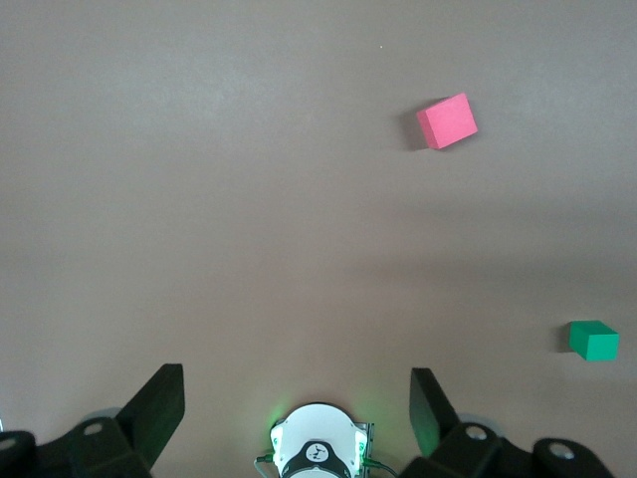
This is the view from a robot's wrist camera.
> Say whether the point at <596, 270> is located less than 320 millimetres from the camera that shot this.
No
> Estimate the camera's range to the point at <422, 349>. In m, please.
That's 0.708 metres.
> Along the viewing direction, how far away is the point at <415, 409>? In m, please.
It's roughly 0.140 metres from the lens.
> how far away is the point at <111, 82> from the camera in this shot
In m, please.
Looks like 0.603 metres.
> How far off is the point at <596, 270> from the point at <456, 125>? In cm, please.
Approximately 37.2 centimetres.
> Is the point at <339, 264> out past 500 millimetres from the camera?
Yes
